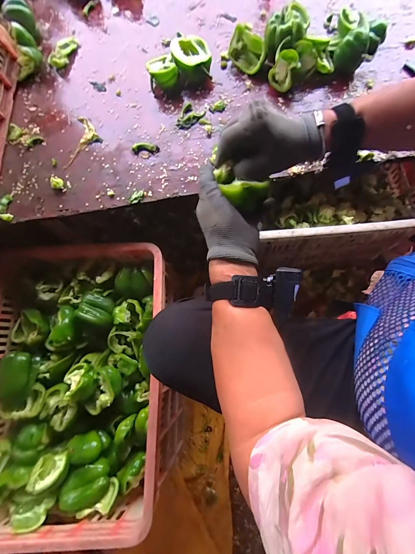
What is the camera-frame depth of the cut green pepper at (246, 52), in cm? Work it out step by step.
Opposite edges: (247, 23), (247, 75)
Physical size parallel to the image plane ≈ 11.0 cm
Size in pixels = 75 - 23 = 52 px
Focal length ≈ 250 px
Distance = focal length · physical size / size in pixels = 250 · 11.0 / 52 = 52.9 cm
